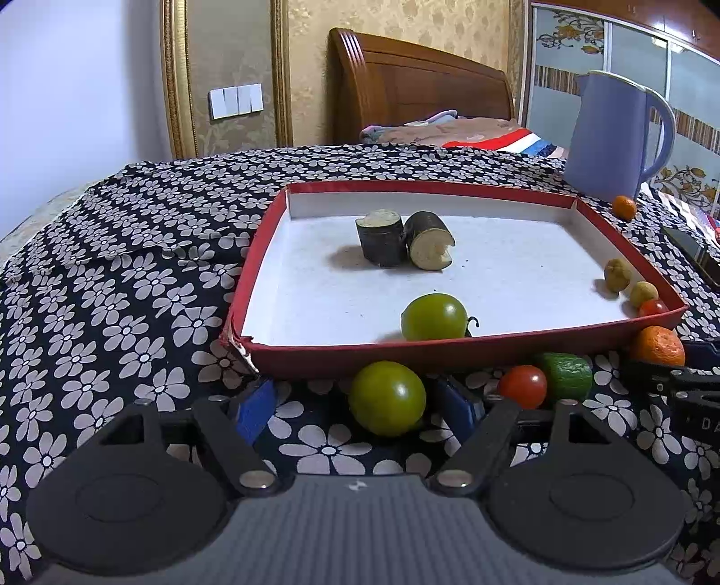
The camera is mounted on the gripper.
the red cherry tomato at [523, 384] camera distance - 14.4 centimetres
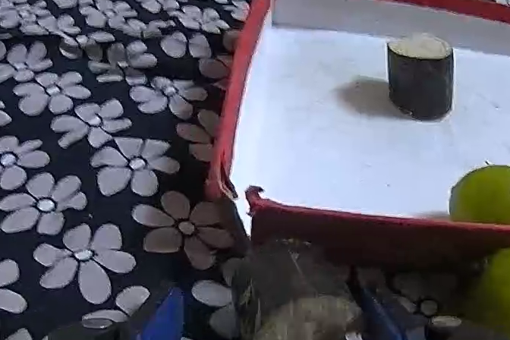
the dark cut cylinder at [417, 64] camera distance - 26.6 centimetres
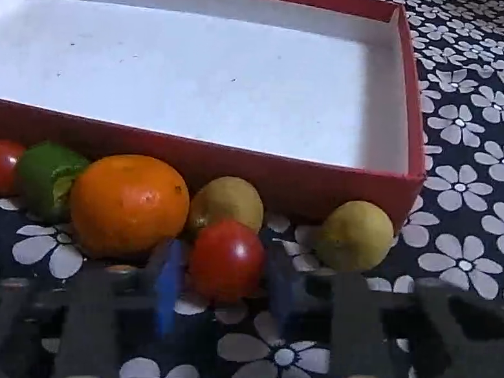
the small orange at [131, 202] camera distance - 16.5 centimetres
